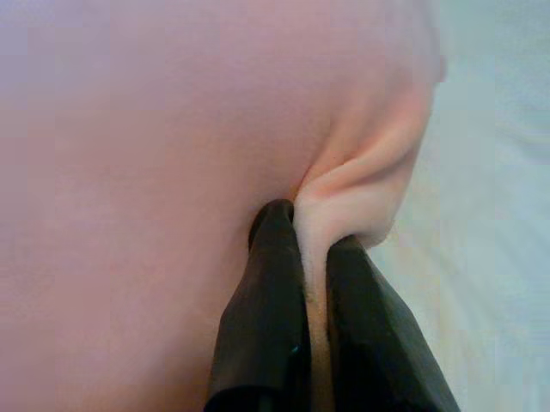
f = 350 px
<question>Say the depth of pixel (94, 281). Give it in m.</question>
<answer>0.08</answer>
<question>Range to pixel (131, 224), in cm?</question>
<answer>9</answer>
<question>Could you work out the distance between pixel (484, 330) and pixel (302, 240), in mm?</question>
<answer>188</answer>
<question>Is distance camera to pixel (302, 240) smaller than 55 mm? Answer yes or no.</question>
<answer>no</answer>
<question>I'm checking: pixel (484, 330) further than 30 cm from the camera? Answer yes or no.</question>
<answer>no</answer>
